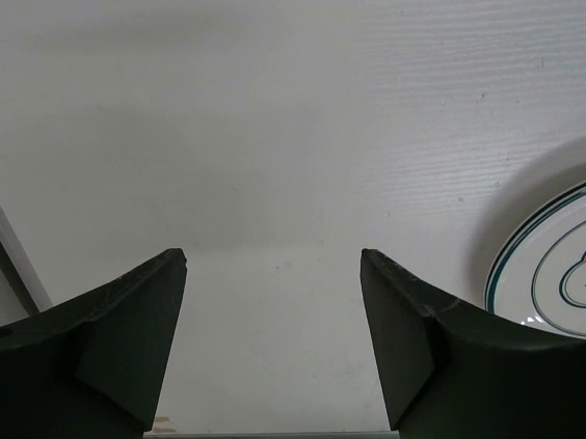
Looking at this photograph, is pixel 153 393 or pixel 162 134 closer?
pixel 153 393

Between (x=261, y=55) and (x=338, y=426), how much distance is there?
1.155ft

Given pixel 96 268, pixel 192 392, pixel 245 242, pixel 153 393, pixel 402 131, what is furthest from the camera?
pixel 192 392

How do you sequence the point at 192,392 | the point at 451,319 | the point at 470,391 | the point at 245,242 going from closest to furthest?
the point at 470,391 < the point at 451,319 < the point at 245,242 < the point at 192,392

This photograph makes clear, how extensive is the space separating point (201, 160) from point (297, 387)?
0.233 m

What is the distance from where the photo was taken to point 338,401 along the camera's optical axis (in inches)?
15.16

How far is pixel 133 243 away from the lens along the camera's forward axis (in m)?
0.304

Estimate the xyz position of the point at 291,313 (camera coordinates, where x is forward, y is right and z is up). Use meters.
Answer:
(0.332, -0.001, -0.077)

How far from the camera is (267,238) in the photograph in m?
0.295

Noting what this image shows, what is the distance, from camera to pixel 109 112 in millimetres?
254

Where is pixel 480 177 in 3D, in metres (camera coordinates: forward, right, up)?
(0.264, 0.121, 0.027)

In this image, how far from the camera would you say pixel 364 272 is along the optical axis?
14.1 cm

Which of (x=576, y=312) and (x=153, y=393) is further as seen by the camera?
(x=576, y=312)

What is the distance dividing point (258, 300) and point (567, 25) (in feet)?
0.875

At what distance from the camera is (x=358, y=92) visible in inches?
9.48

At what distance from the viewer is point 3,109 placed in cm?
25.5

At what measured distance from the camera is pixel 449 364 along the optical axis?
0.069 m

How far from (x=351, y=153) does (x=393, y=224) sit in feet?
0.202

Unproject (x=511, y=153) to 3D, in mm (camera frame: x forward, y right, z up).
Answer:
(254, 137, 42)

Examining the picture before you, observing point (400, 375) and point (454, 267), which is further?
point (454, 267)

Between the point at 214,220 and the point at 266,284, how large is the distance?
6.7 cm

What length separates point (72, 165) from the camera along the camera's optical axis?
27.4cm

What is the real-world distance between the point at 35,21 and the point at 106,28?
0.042m
